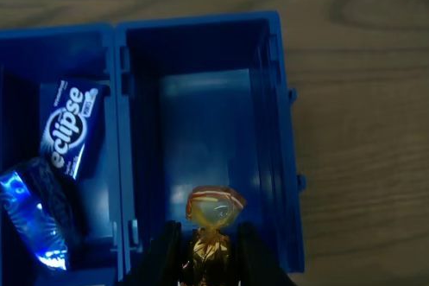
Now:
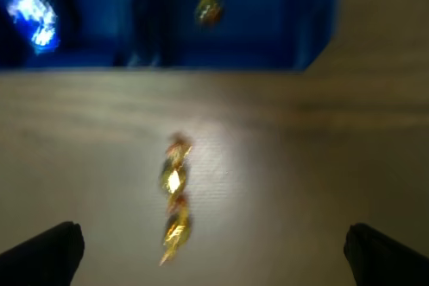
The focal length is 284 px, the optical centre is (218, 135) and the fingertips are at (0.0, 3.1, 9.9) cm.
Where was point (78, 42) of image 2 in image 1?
[84, 257]
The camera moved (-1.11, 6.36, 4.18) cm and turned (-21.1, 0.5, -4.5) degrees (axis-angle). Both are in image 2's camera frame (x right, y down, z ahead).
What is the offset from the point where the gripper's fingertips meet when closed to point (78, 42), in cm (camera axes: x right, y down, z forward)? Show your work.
Same point in image 1: (84, 257)
Lens distortion: small
With the camera's turn undone = (84, 257) rotated by (21.1, -0.5, 4.5) degrees = (87, 136)
Parallax in y = 136 - 42 = 94 px
Pixels from centre = 136 - 135 = 1 px
Depth = (focal length * move down - pixels from centre * move ahead) / parallax = (284 * 6.36 - 1 * 4.18) / 94 = (1806.24 - 4.18) / 94 = 1802.06 / 94 = 19.2 cm
Right of the camera = (x - centre x) * depth / focal length = (78 - 218) * 19.2 / 284 = -9.5 cm
Down from the camera = (y - centre y) * depth / focal length = (42 - 135) * 19.2 / 284 = -6.3 cm
From the fingertips = (right, down, depth) - fingertips = (-9.5, -6.3, 19.2) - (0.0, 3.1, 9.9) = (-9.5, -9.4, 9.3) cm
Would closing now pinch that exact spot? no
